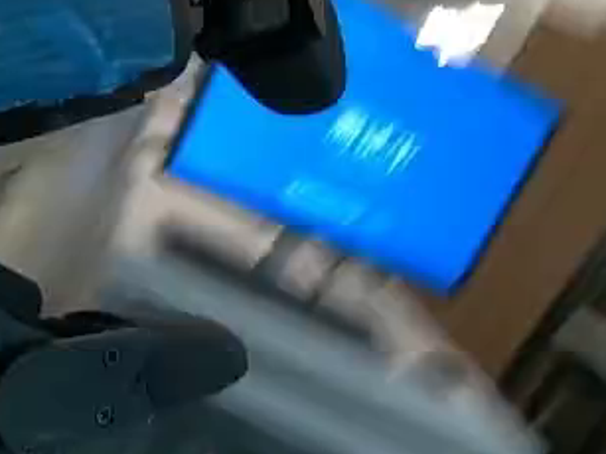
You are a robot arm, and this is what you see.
i need the depth for the spot at [547, 196]
11.4 feet.

Is the spot at [482, 147] or the spot at [555, 379] the nearer one?
The spot at [482, 147].

I'd like to know the distance between the spot at [555, 379] and the spot at [482, 147].
7.8 feet.

distance camera the spot at [480, 419]
4.0 feet.

i need the depth for the spot at [399, 267]
4.0 feet.

